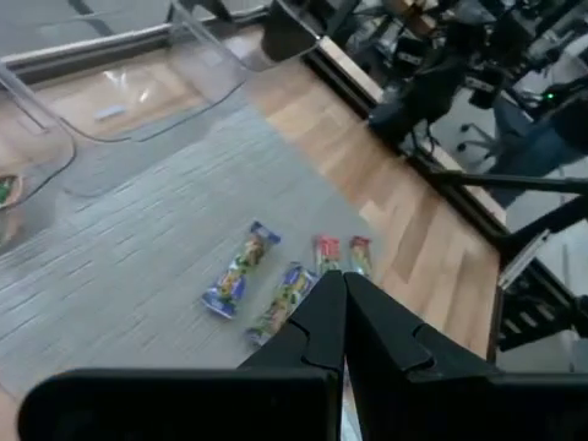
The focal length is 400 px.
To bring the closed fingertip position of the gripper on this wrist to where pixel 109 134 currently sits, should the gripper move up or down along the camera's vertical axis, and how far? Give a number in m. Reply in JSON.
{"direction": "up", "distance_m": 0.126}

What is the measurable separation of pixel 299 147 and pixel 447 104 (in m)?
0.32

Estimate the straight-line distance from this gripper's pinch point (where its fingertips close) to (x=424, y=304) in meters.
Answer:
0.57

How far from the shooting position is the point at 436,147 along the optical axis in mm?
903

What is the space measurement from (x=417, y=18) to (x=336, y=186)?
4.562ft

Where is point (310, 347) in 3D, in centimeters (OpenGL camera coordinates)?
(0.3, -2.1, -6.5)

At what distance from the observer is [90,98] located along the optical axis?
512 millimetres

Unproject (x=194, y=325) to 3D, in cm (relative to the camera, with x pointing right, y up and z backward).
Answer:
(-10.5, -11.0, -42.1)

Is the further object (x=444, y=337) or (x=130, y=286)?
(x=130, y=286)

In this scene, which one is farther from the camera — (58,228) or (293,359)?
(58,228)

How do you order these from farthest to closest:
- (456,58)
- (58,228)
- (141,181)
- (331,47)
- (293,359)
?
(331,47) → (456,58) → (141,181) → (58,228) → (293,359)

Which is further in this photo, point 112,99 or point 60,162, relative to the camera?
point 112,99

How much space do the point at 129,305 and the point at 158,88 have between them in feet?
1.10

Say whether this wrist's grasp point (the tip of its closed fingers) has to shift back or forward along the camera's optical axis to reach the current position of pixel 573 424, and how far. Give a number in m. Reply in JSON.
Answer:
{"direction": "back", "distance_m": 0.074}

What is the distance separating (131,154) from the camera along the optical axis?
499 mm

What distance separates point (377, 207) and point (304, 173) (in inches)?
6.05

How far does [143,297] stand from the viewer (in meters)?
0.41

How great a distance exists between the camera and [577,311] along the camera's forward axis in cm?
86.2

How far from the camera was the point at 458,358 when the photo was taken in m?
0.06

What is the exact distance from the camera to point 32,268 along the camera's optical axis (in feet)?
1.23

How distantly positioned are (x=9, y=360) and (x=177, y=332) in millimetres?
137

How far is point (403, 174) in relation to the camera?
815mm

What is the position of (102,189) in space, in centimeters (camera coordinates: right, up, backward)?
(-21.4, 3.5, -45.4)

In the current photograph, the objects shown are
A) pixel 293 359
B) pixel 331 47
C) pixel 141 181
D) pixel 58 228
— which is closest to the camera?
pixel 293 359

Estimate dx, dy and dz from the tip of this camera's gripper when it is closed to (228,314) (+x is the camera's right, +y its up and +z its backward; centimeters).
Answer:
(-8.7, -8.4, -33.2)

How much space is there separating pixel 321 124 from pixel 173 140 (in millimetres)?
313

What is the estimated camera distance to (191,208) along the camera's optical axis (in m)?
0.50
